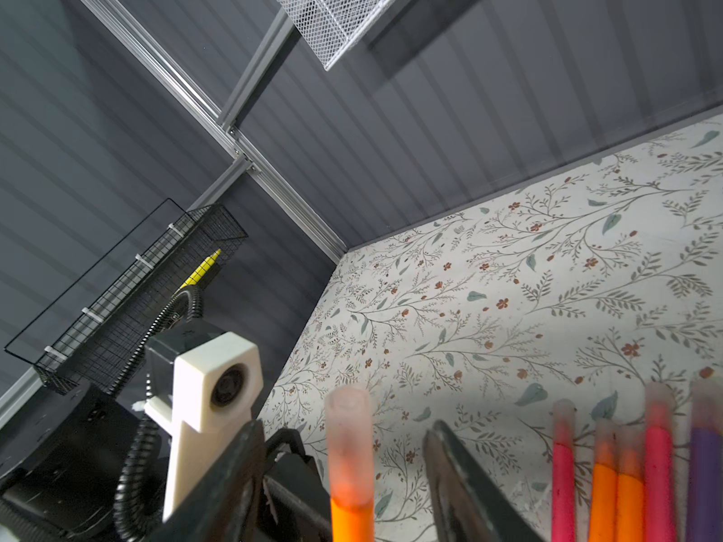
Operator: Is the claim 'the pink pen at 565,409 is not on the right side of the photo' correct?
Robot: no
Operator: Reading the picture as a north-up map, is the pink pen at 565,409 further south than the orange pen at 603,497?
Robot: no
